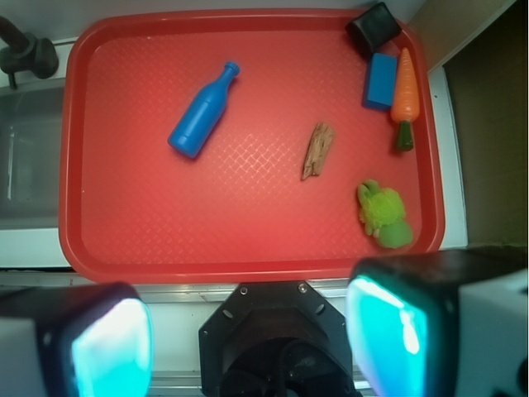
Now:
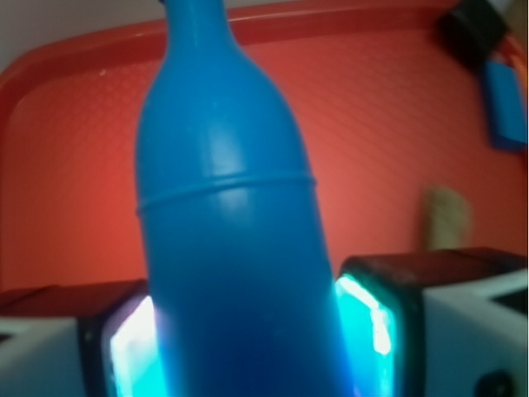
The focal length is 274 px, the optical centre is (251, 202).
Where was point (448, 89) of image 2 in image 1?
[346, 70]
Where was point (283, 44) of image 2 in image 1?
[253, 33]
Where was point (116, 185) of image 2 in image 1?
[152, 103]
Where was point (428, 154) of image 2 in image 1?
[324, 105]
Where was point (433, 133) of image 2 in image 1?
[330, 94]
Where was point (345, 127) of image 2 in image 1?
[280, 85]
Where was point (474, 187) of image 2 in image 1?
[348, 127]
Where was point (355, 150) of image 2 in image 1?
[283, 99]
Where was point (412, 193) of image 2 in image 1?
[311, 125]
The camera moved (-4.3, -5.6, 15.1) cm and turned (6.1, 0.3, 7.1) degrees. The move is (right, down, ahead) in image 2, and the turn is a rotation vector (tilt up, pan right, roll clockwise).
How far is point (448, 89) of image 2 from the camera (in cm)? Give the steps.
Match in image 1: (346, 70)
Lens distortion: too large to triangulate
Depth by eye ≈ 17.5 cm
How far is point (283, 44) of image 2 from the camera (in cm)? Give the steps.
Match in image 1: (253, 33)
Lens distortion: small
With the camera's turn undone = (253, 33) rotated by (-6.1, -0.3, -7.1) degrees = (234, 72)
Shift in x = 234 - 283 = -49 px
Pixels from centre = 234 - 251 = -17 px
Depth = (focal length · move right - pixels from centre · move ahead) / shift = (274 · (-4.3) - (-17) · 15.1) / (-49) = (-1178.2 - (-256.7)) / (-49) = -921.5 / (-49) = 18.8 cm
